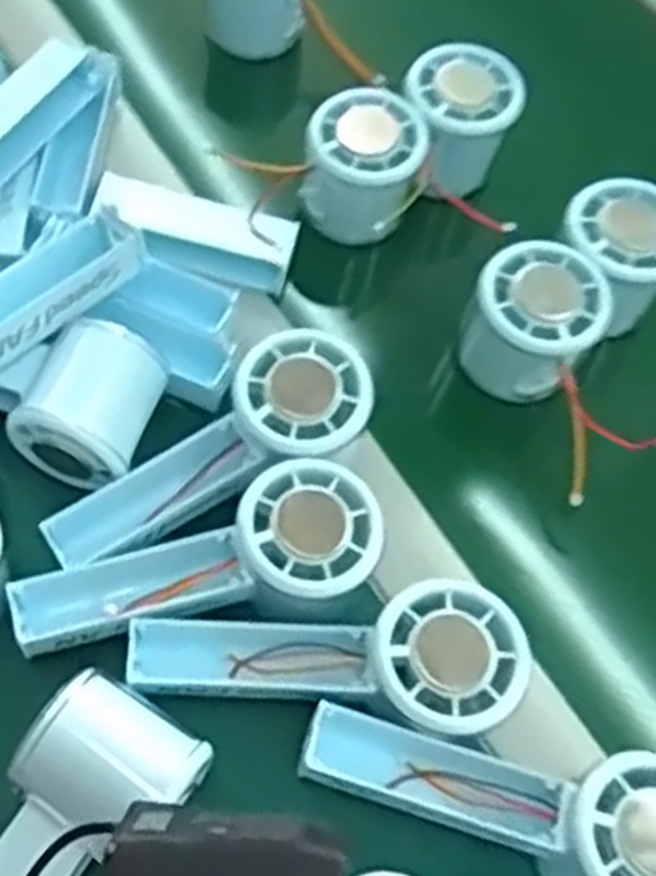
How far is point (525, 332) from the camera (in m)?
0.473
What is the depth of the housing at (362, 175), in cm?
54.5
